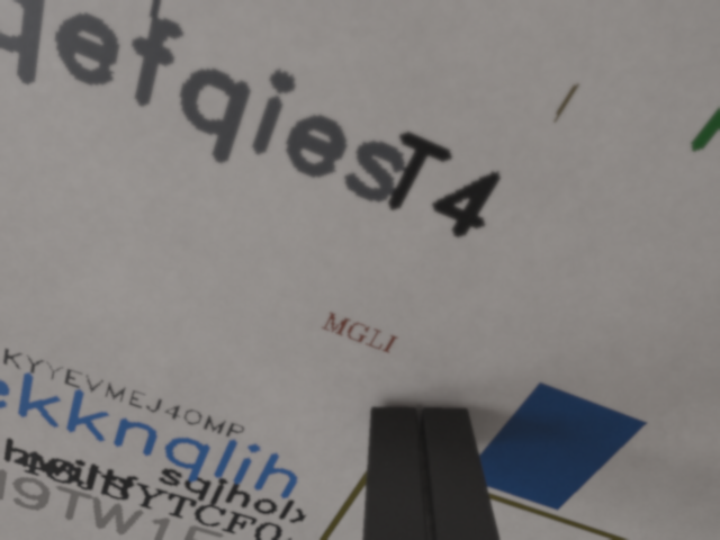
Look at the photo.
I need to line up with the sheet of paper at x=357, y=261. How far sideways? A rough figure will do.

10 millimetres to the left

